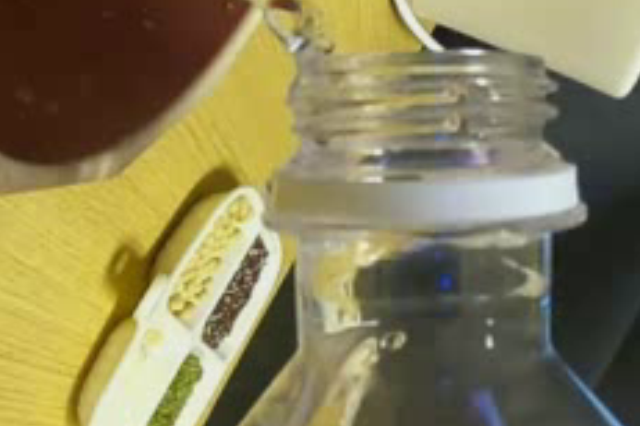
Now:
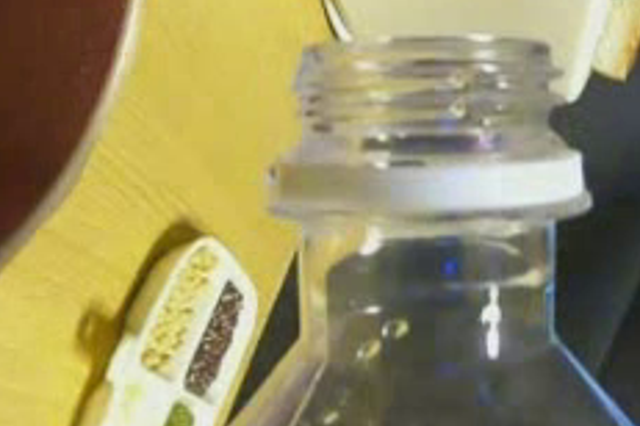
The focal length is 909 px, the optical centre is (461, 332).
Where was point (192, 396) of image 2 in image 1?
[206, 349]
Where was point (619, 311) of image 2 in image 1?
[628, 319]
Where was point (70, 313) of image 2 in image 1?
[105, 246]
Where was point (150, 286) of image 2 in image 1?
[185, 229]
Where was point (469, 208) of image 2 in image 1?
moved
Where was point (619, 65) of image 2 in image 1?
out of view
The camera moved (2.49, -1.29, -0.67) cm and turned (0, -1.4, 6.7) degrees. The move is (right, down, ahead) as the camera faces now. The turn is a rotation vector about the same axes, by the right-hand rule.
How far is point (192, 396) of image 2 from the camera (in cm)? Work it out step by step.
Same point in image 1: (206, 349)
Lens distortion: too large to triangulate
Estimated depth: about 47.8 cm
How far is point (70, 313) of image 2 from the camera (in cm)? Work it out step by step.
Same point in image 1: (105, 246)
Lens distortion: too large to triangulate
Estimated depth: about 35.8 cm
